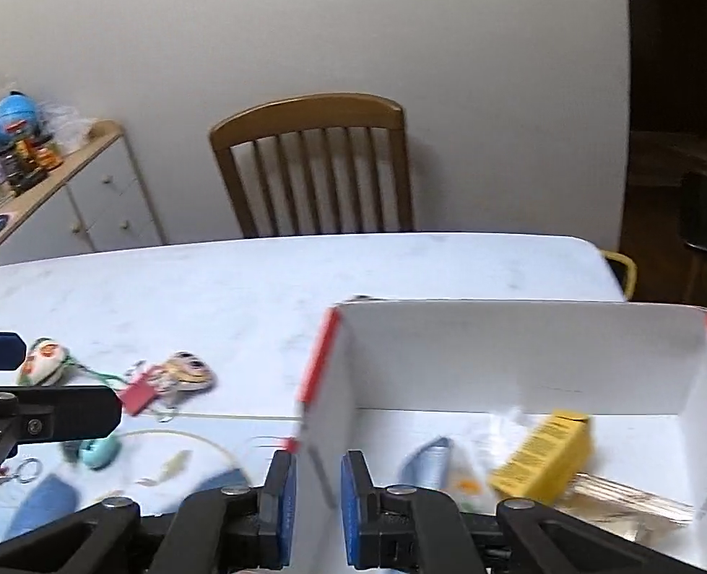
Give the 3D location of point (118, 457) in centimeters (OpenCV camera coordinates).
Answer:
(-20.9, 15.0, 43.2)

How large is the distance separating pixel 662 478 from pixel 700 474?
0.108ft

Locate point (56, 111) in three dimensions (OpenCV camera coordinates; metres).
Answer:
(-0.769, -0.481, 1.219)

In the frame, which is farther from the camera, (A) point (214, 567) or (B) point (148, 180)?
(B) point (148, 180)

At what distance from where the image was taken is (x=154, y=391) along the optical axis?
0.483m

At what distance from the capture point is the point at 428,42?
1.129m

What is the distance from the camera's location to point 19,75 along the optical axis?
122.2 cm

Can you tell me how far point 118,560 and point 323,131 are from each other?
118.9 cm

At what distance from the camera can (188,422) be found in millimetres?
456

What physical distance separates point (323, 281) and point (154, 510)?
1.023ft

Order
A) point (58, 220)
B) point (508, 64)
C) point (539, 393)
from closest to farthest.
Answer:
1. point (539, 393)
2. point (58, 220)
3. point (508, 64)

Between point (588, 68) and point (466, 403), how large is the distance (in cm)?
102.7

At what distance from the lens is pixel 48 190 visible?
1.023 metres

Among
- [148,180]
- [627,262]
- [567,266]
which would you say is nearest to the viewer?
[567,266]

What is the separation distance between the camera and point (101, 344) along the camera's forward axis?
1.886 ft

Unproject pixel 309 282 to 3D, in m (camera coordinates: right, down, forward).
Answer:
(-0.049, -0.005, 0.604)

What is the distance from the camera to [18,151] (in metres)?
1.120

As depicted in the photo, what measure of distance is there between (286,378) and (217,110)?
3.238ft

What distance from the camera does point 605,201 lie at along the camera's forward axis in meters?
1.294

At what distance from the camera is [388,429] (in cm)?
41.7

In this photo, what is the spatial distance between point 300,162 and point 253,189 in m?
0.138

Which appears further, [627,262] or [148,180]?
[148,180]

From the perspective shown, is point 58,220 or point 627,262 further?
point 627,262
